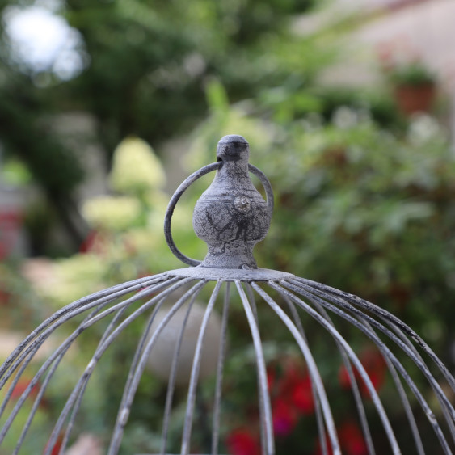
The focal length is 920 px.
Question: What distance separates the potted plant @ (x=409, y=79) from the camera, in meters? No need to be exact. Number only.
Answer: 4.4

Question: Give me the depth of the blurred terracotta pot @ (x=414, y=98). In meters, please. No need to be exact. Number only.
Answer: 4.4

Question: Which is farther from the spot the photo was taken from, the spot at (x=88, y=33) or the spot at (x=225, y=32)?
Answer: spot at (x=225, y=32)

Question: Depth of the spot at (x=283, y=368) from the viewer, in meters? No need to be exact. Number only.
Answer: 1.6

Question: Checking: how far is the spot at (x=157, y=93) from my camera right now, in meters? No need to be exact. Number only.
Answer: 4.8

